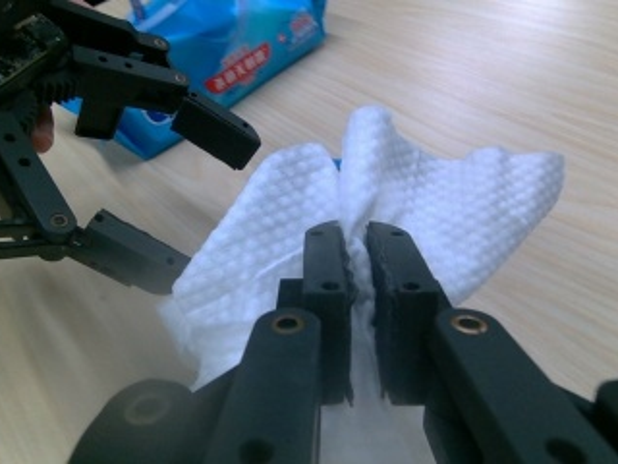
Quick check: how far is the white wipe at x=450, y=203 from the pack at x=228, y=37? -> Approx. 24.7 centimeters
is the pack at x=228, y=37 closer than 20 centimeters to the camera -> No
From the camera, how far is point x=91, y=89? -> Approx. 17.4 centimeters
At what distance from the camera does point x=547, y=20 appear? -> Approx. 33.1 centimeters
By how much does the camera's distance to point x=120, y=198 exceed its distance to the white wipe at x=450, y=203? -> Approx. 17.7 centimeters
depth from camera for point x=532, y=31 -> Approx. 32.4 centimeters
